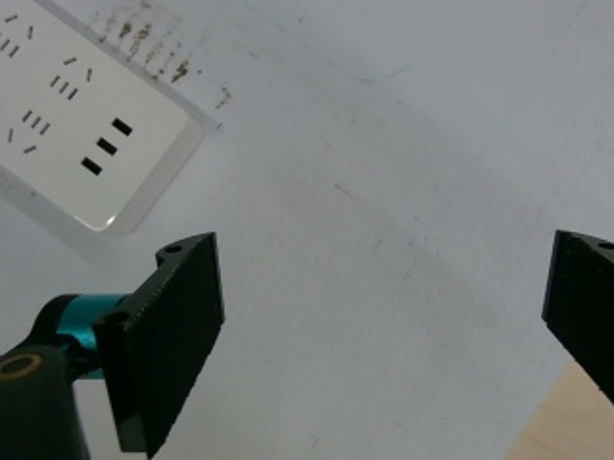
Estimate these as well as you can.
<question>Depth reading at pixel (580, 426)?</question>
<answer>10.0 inches.</answer>
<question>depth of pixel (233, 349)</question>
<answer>10.5 inches.</answer>
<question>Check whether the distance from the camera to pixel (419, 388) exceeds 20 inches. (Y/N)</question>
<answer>N.</answer>
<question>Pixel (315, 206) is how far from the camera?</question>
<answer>10.6 inches.</answer>
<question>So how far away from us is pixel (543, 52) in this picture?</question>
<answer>10.5 inches.</answer>
